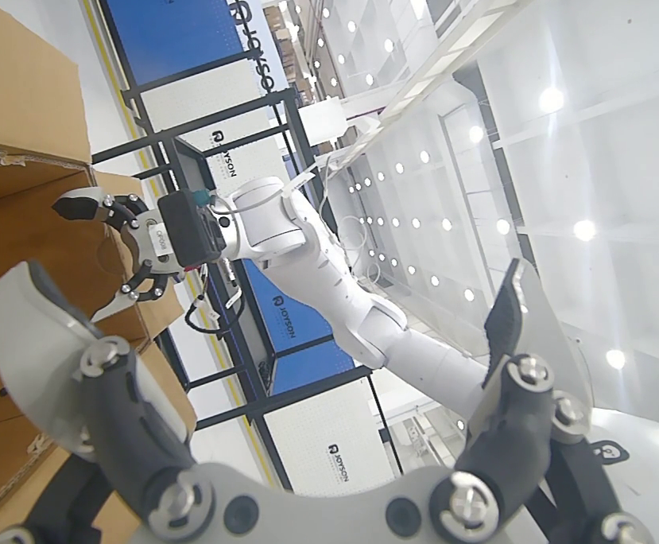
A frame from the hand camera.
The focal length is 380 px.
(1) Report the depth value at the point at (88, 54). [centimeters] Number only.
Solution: 251.2
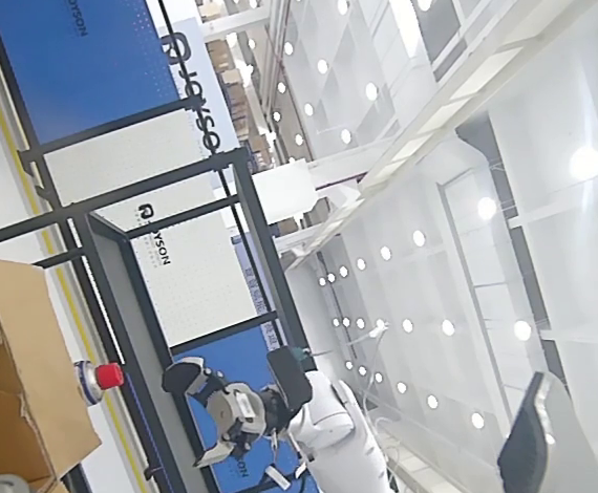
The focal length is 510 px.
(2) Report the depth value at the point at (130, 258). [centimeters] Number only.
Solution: 132.5
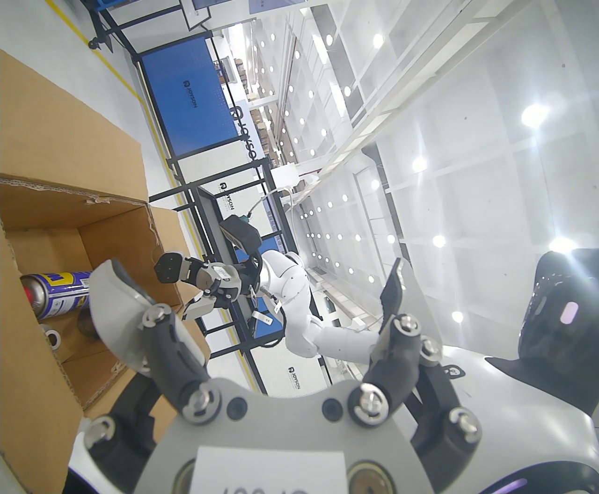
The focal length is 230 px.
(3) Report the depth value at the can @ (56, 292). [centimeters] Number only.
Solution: 29.5
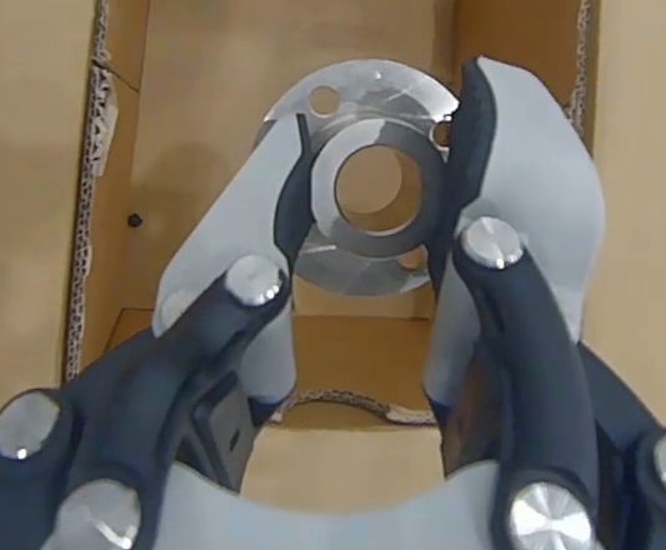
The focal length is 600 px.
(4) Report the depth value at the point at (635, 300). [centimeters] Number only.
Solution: 30.9
